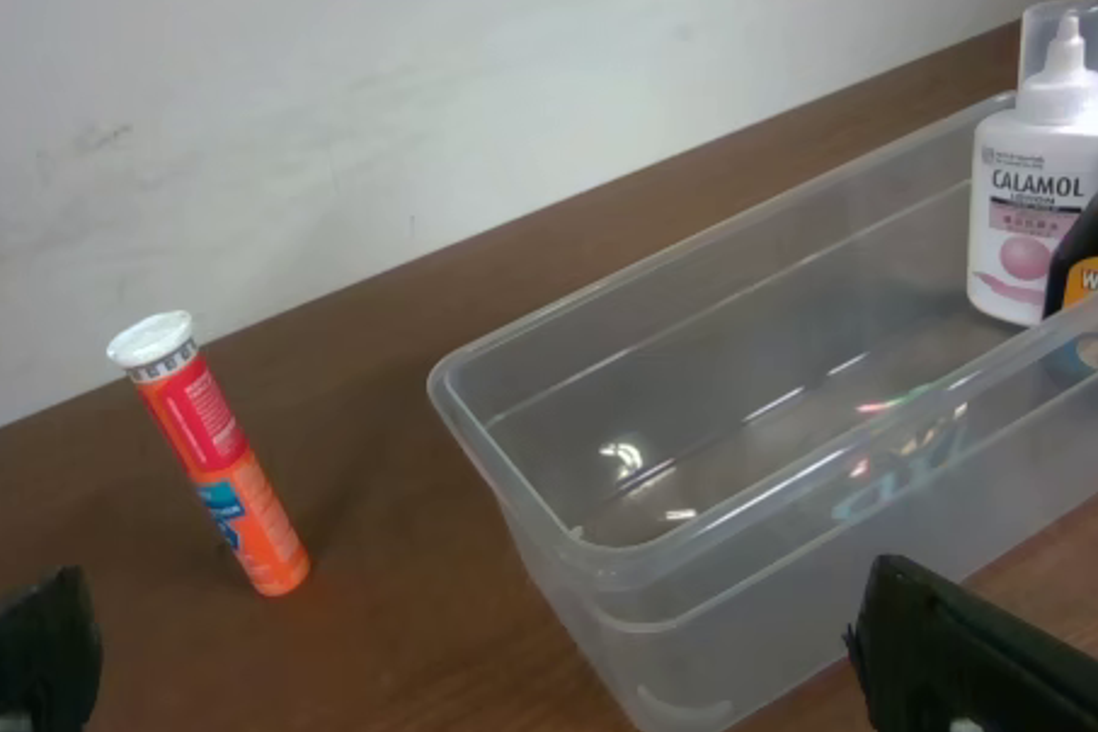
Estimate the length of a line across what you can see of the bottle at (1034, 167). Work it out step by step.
Real size ≈ 13.3 cm
Opposite edges: (992, 314), (1078, 16)
Size in pixels = sqrt((1078 - 992)^2 + (314 - 16)^2) = 310 px
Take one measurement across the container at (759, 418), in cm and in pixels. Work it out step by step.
Real size ≈ 16.0 cm
Opposite edges: (806, 186), (1009, 547)
Size in pixels = sqrt((1009 - 806)^2 + (547 - 186)^2) = 414 px
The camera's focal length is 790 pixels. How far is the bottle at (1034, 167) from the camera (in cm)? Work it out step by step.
Distance = focal length * real size / size in pixels = 790 * 13.3 / 310 = 33.9 cm
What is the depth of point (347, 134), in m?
0.58
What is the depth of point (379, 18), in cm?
55.9
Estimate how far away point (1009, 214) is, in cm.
34.3
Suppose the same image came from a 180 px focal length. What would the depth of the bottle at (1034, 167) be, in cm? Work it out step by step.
Distance = focal length * real size / size in pixels = 180 * 13.3 / 310 = 7.7 cm
